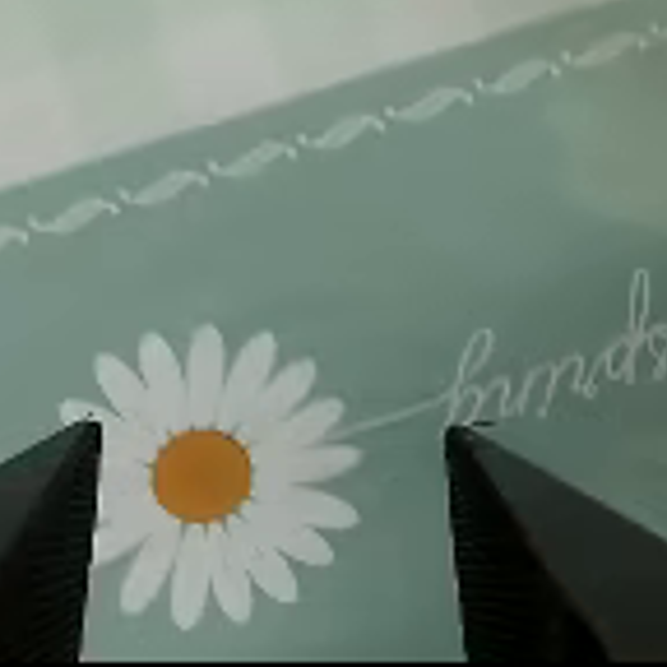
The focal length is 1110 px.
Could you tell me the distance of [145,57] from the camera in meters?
0.412

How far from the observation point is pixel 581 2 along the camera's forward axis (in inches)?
16.78

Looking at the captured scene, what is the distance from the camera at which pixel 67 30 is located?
40.9 centimetres

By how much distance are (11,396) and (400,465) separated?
0.495 ft

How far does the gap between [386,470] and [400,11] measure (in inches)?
6.94

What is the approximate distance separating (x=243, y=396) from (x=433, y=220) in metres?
0.099

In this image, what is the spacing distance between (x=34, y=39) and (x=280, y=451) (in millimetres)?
181

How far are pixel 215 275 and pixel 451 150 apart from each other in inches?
4.02

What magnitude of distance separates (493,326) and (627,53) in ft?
0.384

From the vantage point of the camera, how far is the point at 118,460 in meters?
0.422

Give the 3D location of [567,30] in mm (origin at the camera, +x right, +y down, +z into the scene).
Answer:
(90, -116, 426)

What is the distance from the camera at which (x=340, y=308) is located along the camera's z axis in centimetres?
42.7

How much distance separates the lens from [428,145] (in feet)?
1.394

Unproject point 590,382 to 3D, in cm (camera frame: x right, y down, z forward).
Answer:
(10.0, 1.9, 44.1)

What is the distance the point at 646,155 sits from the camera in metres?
0.433

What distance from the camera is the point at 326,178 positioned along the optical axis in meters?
0.422

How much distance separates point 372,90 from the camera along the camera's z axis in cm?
42.1

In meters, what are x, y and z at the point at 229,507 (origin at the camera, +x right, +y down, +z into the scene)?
(-0.040, 0.067, 0.429)
